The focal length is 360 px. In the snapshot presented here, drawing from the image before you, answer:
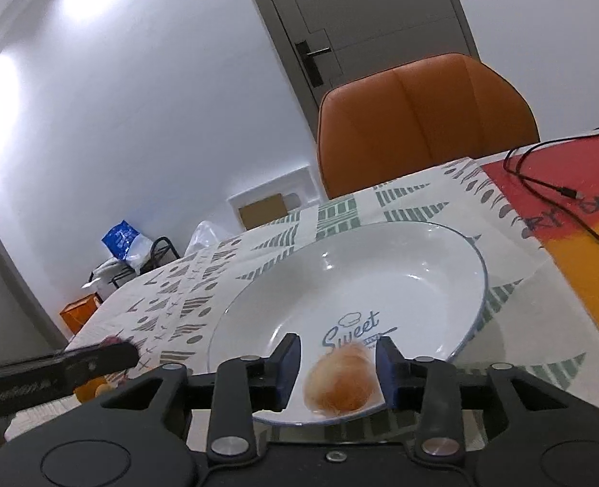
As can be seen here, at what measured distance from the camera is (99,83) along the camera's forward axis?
165.0 cm

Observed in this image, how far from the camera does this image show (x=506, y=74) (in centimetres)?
119.3

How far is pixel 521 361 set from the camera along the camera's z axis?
171 mm

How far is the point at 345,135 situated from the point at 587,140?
0.459m

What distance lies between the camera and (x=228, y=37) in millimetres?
1503

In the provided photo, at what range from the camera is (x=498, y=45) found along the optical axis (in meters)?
1.139

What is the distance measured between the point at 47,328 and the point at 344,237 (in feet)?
9.622

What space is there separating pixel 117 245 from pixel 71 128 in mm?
791

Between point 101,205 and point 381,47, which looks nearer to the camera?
point 381,47

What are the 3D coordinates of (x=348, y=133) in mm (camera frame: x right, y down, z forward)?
(96, -226, 706)

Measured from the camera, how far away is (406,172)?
726 mm

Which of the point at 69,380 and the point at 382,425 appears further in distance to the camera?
the point at 382,425

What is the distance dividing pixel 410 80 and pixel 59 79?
205.5 centimetres

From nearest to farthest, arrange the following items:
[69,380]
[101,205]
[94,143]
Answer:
[69,380]
[94,143]
[101,205]

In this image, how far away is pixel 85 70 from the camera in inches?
63.65

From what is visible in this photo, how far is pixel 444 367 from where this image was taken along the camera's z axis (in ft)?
0.284

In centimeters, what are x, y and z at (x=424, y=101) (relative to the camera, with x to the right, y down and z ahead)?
(26.6, -31.4, 70.9)

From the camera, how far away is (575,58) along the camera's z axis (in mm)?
698

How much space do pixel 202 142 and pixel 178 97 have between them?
0.278 metres

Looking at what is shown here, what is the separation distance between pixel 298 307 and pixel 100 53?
202.8 cm

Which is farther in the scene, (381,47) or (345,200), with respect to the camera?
(381,47)

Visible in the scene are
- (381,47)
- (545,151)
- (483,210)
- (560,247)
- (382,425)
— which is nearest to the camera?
(382,425)

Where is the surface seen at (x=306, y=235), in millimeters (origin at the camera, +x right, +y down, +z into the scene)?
(9, -10, 459)
